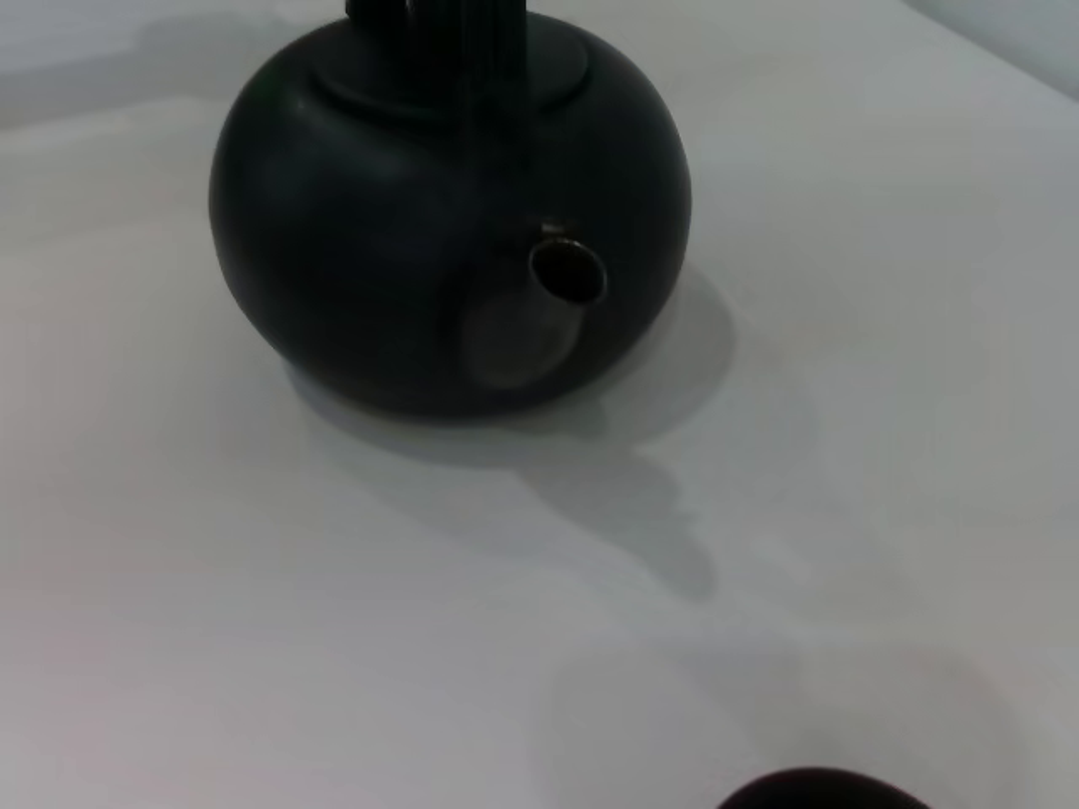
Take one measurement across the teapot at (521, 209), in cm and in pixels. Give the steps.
Physical size ≈ 12.8 cm
Edges: (209, 209), (690, 209)
Size in pixels = 690 − 209 = 481 px
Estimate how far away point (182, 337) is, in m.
0.318
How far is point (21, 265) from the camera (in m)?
0.345
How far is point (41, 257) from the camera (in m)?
0.348
